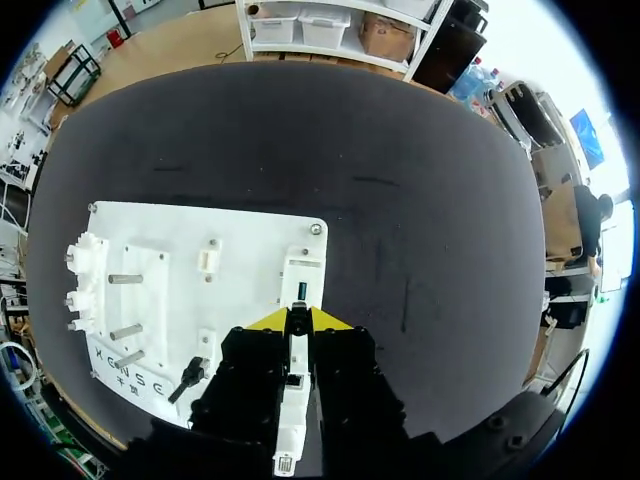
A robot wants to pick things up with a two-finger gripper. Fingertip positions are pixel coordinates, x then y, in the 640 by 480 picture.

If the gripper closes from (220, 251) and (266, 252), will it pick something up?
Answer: No

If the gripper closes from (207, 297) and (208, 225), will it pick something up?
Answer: Yes

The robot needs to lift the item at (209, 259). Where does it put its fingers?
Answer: [[192, 257], [230, 261]]

